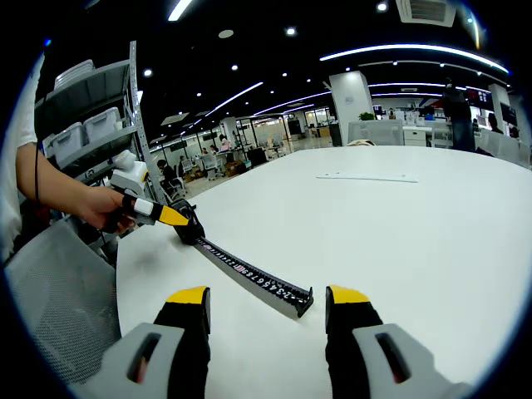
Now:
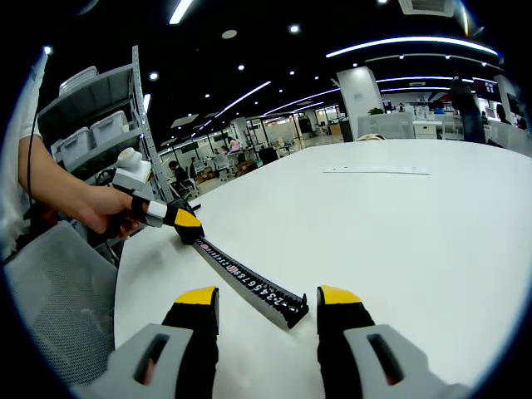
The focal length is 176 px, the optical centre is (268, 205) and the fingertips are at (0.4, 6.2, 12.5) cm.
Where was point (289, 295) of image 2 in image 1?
[296, 289]
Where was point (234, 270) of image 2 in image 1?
[242, 269]
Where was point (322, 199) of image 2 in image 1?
[317, 204]
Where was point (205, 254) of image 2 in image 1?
[209, 254]
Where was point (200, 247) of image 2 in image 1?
[203, 247]
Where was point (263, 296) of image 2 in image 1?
[273, 291]
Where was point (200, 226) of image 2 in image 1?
[201, 227]
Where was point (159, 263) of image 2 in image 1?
[158, 262]
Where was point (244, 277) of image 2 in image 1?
[252, 275]
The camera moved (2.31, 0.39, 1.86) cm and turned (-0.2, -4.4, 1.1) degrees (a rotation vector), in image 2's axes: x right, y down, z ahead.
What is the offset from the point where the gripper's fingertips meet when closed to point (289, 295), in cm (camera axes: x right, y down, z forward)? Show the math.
In image 1: (296, 289)
Lens distortion: small
Corrected for the turn = (296, 289) rotated by (0.2, 4.4, -1.1) degrees = (312, 289)
Disparity in x = 312 − 289 = 23 px
Pixels from centre = 312 − 268 = 44 px
Depth = (focal length × move right − pixels from centre × move ahead) ÷ disparity = (176 × 2.31 − 44 × 1.86) ÷ 23 = (406.56 − 81.84) ÷ 23 = 324.72 ÷ 23 = 14.1 cm
Right of the camera ≈ 1.8 cm
Down from the camera ≈ 8.1 cm
Offset = (right, down, depth) − fingertips = (1.8, 8.1, 14.1) − (0.4, 6.2, 12.5) = (1.4, 1.9, 1.6) cm
Between the fingers? no
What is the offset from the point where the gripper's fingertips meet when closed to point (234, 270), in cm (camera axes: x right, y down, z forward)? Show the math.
In image 1: (242, 269)
Lens distortion: small
Corrected for the turn = (242, 269) rotated by (0.2, 4.4, -1.1) degrees = (257, 268)
Disparity in x = 257 − 234 = 23 px
Pixels from centre = 257 − 268 = -11 px
Depth = (focal length × move right − pixels from centre × move ahead) ÷ disparity = (176 × 2.31 − (-11) × 1.86) ÷ 23 = (406.56 − (-20.46)) ÷ 23 = 427.02 ÷ 23 = 18.6 cm
Right of the camera ≈ -3.8 cm
Down from the camera ≈ 7.4 cm
Offset = (right, down, depth) − fingertips = (-3.8, 7.4, 18.6) − (0.4, 6.2, 12.5) = (-4.2, 1.2, 6.1) cm
Between the fingers? no
